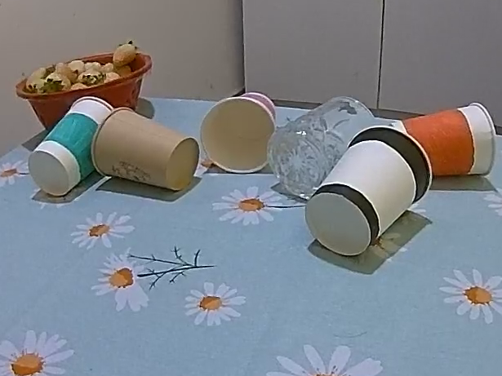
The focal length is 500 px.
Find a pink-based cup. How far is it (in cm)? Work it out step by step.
Position in the image: (237, 133)
Endpoints: (237, 95), (237, 172)
Size in pixels = 172 - 95 = 77 px
Actual size ≈ 7.5 cm
Distance = focal length × actual size / size in pixels = 500 × 7.5 / 77 = 48.7 cm
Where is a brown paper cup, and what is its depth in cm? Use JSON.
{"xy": [145, 152], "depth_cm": 42.6}
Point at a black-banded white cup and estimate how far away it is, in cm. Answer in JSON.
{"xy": [370, 186], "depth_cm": 34.8}
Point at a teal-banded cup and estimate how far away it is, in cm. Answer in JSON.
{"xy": [65, 149], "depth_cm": 42.5}
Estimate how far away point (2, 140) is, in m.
0.804
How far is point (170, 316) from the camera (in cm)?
31.4
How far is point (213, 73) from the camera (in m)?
1.611
